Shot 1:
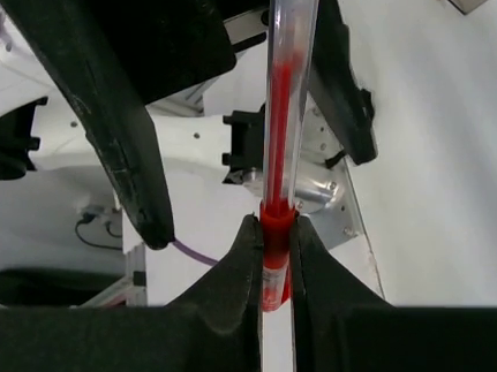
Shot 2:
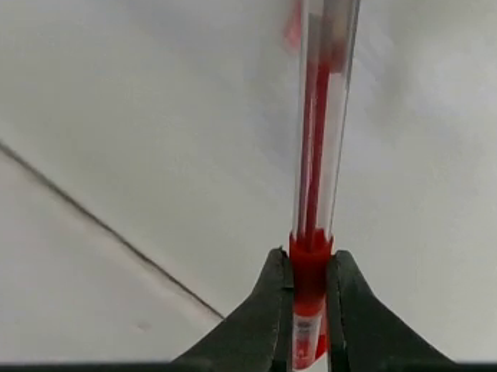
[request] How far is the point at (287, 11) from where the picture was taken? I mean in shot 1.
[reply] It's 3 inches away.
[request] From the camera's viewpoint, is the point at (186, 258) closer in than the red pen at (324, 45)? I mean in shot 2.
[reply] No.
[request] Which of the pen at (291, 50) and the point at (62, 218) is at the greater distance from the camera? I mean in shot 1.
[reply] That would be the point at (62, 218).
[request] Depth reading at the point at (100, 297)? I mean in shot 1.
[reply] Depth: 39 inches.
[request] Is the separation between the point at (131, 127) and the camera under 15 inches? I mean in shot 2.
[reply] Yes.
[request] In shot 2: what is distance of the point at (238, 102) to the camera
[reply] 9 inches.
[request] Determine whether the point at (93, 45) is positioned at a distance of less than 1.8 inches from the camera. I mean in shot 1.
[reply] No.
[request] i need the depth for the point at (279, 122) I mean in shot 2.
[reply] The camera is 9 inches from the point at (279, 122).
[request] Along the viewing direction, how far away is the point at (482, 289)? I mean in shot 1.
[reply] I'd estimate 16 inches.
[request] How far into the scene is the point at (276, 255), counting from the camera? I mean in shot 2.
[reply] Somewhere near 5 inches.
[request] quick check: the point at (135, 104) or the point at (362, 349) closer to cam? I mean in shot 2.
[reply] The point at (362, 349) is closer.
